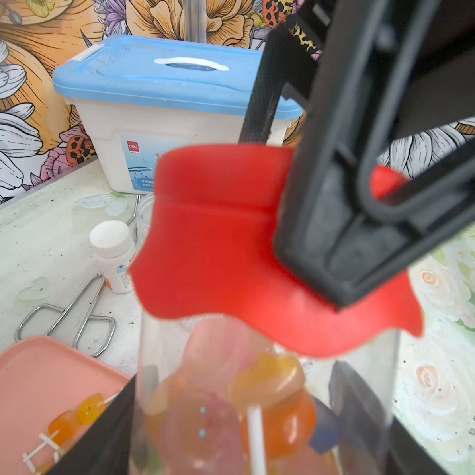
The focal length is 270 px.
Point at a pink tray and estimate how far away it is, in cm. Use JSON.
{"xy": [38, 379], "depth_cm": 26.7}
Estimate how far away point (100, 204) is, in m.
0.46
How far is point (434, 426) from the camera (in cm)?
27.3
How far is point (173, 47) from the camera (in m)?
0.47
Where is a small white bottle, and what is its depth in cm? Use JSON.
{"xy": [110, 238], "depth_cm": 29.8}
